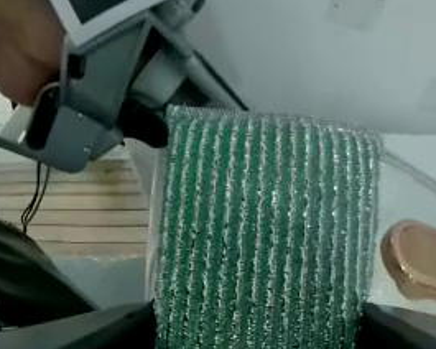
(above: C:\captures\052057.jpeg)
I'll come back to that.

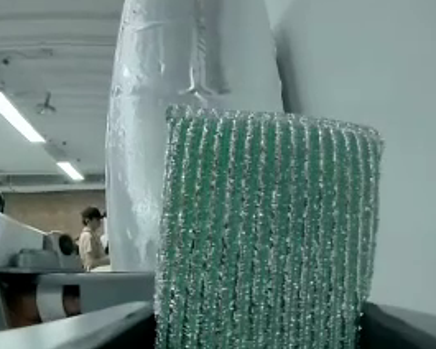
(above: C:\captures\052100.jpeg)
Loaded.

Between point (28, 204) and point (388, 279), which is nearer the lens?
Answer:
point (388, 279)
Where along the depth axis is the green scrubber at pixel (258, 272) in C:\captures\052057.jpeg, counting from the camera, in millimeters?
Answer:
~76 millimetres
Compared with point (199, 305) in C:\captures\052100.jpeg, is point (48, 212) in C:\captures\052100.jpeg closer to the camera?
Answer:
no
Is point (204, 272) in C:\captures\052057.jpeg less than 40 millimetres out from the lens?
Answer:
no
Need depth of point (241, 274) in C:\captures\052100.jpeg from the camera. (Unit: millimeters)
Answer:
~95 millimetres
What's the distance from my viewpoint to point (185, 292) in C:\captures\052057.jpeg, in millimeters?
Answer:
~76 millimetres
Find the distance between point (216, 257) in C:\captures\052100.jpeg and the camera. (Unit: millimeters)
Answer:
~98 millimetres
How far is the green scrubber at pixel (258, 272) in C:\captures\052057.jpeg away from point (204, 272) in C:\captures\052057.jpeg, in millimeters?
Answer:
~18 millimetres
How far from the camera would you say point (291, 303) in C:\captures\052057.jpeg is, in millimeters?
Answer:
~72 millimetres
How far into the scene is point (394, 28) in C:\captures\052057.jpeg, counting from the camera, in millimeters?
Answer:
~205 millimetres
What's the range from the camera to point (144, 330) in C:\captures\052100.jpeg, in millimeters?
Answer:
~91 millimetres
